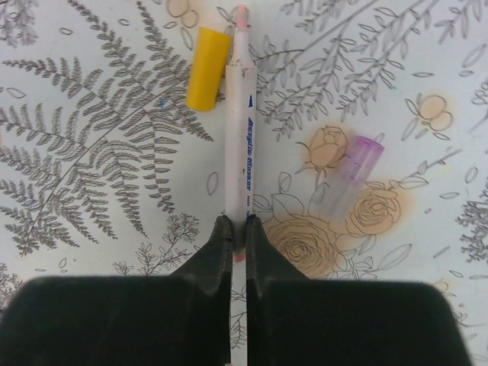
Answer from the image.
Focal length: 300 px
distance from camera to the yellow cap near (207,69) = 0.117 m.
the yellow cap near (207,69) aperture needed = 0.012 m.
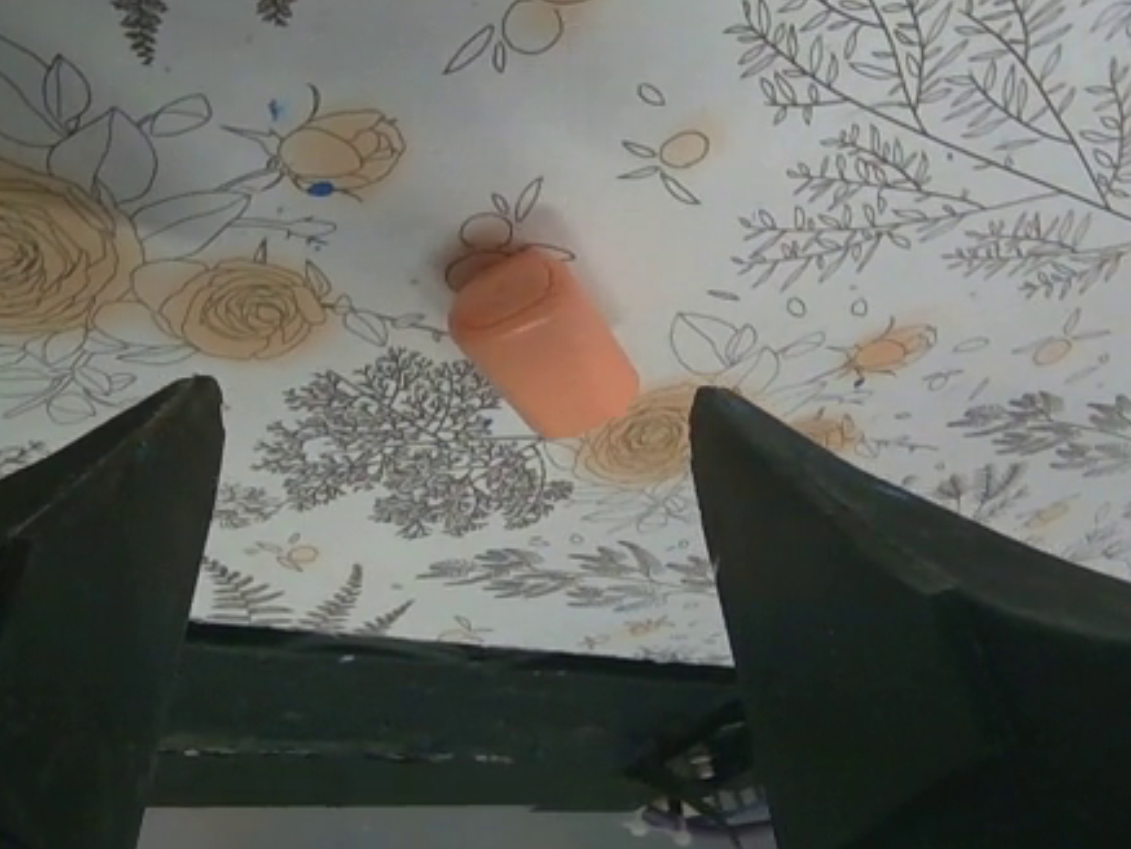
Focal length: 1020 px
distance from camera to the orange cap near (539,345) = 0.178 m.
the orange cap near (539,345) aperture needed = 0.022 m.
